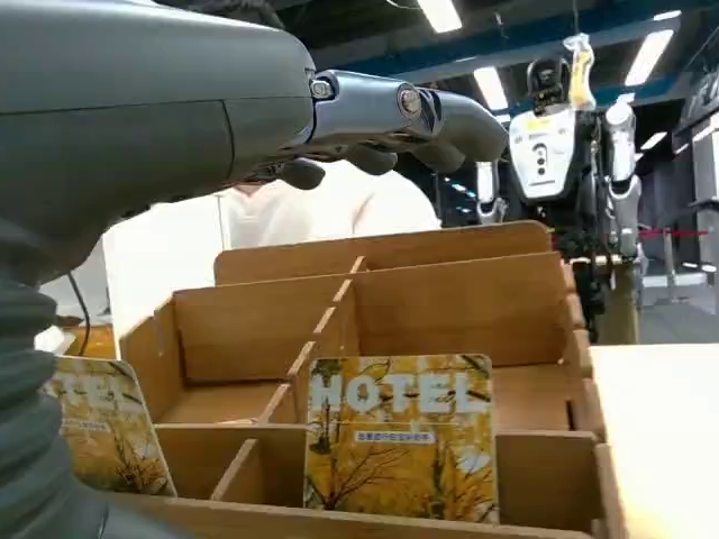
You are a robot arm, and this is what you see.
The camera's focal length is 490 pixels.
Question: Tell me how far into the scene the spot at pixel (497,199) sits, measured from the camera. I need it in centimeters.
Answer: 193.7 centimeters.

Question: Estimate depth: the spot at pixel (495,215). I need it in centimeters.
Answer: 193.6 centimeters.

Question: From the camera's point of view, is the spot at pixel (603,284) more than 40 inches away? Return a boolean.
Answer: True

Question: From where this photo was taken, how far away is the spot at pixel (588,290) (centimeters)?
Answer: 181.7 centimeters.

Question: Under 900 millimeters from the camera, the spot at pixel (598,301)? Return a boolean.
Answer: False

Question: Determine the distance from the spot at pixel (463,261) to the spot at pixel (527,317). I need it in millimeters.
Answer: 40 millimeters.

